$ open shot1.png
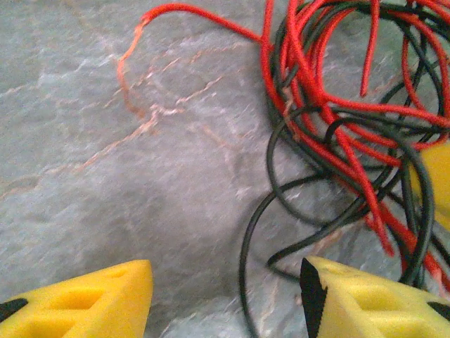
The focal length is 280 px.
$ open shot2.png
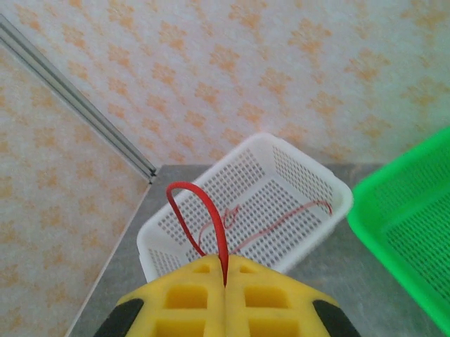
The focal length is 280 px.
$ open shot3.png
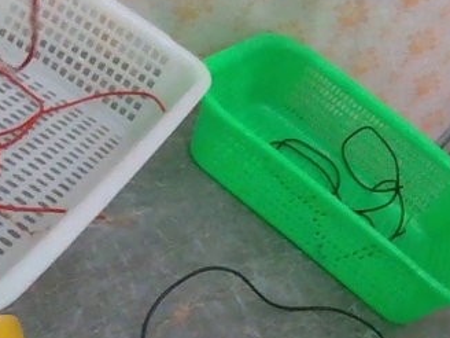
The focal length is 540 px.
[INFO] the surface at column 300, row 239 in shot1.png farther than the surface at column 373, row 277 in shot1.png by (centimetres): 6.4
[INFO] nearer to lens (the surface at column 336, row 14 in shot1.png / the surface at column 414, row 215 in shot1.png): surface at column 414, row 215 in shot1.png
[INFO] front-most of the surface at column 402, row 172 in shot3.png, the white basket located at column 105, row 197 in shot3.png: white basket located at column 105, row 197 in shot3.png
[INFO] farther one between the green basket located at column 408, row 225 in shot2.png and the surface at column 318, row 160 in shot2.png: surface at column 318, row 160 in shot2.png
